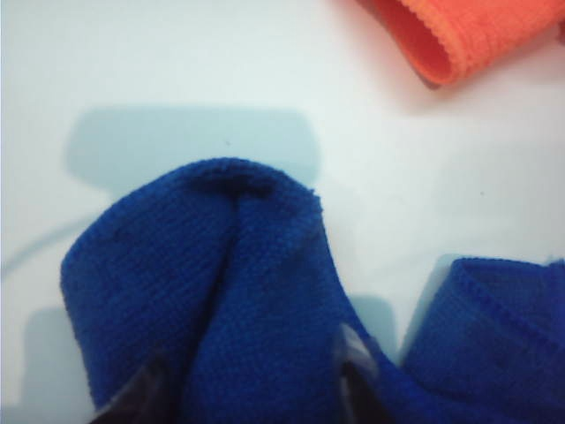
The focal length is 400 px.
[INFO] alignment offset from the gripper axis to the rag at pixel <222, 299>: Left: 0.9 centimetres, up: 0.7 centimetres
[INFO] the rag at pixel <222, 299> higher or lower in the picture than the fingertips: Higher
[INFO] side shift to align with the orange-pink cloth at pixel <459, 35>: Right: 6.1 centimetres
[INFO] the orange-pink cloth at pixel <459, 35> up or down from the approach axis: Up
